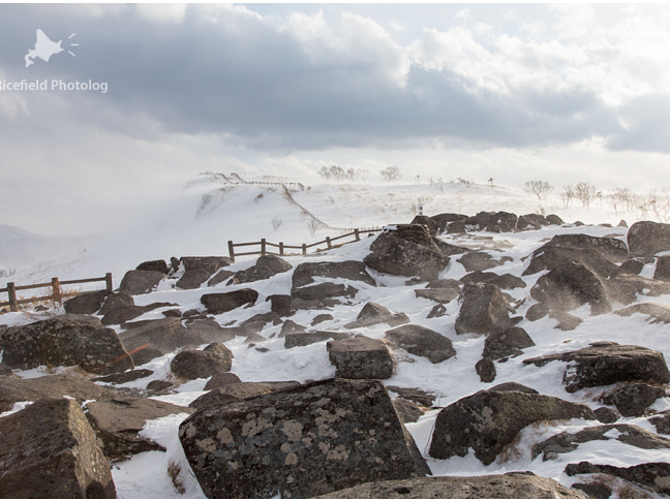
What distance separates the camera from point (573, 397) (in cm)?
519

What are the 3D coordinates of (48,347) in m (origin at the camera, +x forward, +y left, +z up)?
(8.05, 5.27, -1.78)

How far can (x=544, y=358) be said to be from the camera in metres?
6.24

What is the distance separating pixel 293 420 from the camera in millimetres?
3266

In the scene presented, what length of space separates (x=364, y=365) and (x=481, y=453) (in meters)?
3.60

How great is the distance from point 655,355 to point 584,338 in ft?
6.85

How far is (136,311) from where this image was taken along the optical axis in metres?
12.6

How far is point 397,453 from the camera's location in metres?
3.22

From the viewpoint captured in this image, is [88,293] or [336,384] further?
[88,293]

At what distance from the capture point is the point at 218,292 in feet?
45.4

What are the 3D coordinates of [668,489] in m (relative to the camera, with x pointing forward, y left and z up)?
(2.66, -2.12, -1.52)

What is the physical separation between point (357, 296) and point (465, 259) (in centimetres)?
458

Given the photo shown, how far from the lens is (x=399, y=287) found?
555 inches

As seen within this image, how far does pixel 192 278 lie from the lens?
1784cm

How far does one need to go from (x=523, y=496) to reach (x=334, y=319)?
9.09 m

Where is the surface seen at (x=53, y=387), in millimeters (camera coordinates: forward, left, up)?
(5837, 3750, -1826)

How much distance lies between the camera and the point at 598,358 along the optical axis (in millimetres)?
5116

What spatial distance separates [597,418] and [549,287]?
4.95 metres

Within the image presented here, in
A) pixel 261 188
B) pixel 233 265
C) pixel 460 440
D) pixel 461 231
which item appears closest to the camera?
pixel 460 440

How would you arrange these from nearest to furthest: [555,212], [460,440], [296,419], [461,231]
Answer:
[296,419] → [460,440] → [461,231] → [555,212]

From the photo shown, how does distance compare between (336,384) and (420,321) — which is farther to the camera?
(420,321)

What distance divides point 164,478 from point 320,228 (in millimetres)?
41893

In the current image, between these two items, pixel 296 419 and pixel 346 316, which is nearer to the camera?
pixel 296 419
